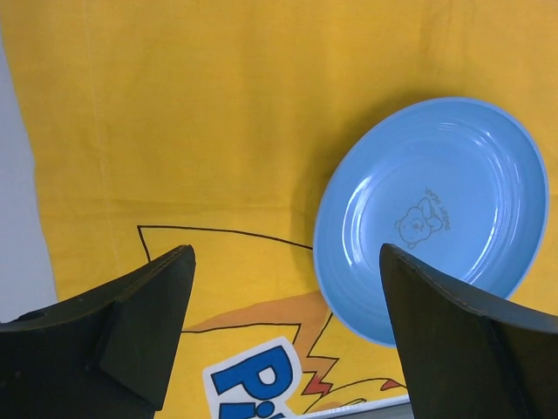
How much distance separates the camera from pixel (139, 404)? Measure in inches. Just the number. 3.8
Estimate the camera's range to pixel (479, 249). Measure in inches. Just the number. 11.7
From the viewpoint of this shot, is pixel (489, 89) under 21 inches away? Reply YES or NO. YES
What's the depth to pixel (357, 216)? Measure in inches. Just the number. 10.3
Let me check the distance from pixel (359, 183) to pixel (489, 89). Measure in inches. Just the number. 5.0
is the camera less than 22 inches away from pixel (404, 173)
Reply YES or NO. YES
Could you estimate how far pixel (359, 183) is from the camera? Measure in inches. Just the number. 10.0
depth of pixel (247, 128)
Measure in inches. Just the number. 9.1
